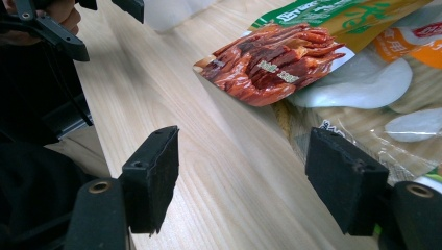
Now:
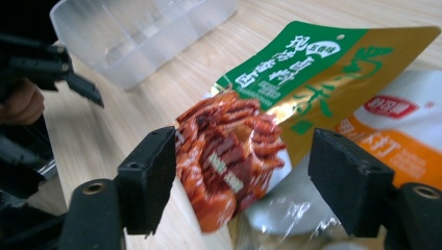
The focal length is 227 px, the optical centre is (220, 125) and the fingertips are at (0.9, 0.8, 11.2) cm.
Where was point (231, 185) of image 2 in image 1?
[286, 79]
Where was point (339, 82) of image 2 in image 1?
[394, 1]
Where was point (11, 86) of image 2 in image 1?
out of view
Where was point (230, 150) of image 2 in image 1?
[282, 55]
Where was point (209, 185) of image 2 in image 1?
[259, 84]
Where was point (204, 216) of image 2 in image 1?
[259, 101]
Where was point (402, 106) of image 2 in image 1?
out of view
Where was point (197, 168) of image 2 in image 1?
[243, 77]
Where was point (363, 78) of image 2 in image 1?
out of view
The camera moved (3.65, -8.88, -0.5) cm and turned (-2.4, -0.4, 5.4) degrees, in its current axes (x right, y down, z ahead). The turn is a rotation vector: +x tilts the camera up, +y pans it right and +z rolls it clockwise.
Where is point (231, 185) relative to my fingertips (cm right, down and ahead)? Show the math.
In image 1: (286, 79)
Lens distortion: small
Corrected for the turn = (286, 79) rotated by (2.4, 0.4, -5.4) degrees = (283, 63)
Parallax in y = 63 - 185 = -122 px
Pixels from centre = 63 - 125 = -62 px
Depth = (focal length * move down - pixels from centre * move ahead) / parallax = (227 * (-8.88) - (-62) * (-0.5)) / (-122) = (-2015.76 - 31) / (-122) = -2046.76 / (-122) = 16.8 cm
Right of the camera = (x - centre x) * depth / focal length = (231 - 220) * 16.8 / 227 = 0.8 cm
Down from the camera = (y - centre y) * depth / focal length = (185 - 125) * 16.8 / 227 = 4.4 cm
Offset = (right, down, depth) - fingertips = (0.8, 4.4, 16.8) - (0.9, 0.8, 11.2) = (-0.1, 3.6, 5.6) cm
Between the fingers? no
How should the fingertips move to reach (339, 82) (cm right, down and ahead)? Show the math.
In image 1: (394, 1)
Lens distortion: small
Corrected for the turn = (394, 1) rotated by (2.4, 0.4, -5.4) degrees = (388, -29)
Parallax in y = -29 - 82 = -111 px
Pixels from centre = -29 - 125 = -154 px
Depth = (focal length * move down - pixels from centre * move ahead) / parallax = (227 * (-8.88) - (-154) * (-0.5)) / (-111) = (-2015.76 - 77) / (-111) = -2092.76 / (-111) = 18.9 cm
Right of the camera: about 10.0 cm
Down from the camera: about -3.7 cm
Offset = (right, down, depth) - fingertips = (10.0, -3.7, 18.9) - (0.9, 0.8, 11.2) = (9.1, -4.5, 7.7) cm
Between the fingers? no
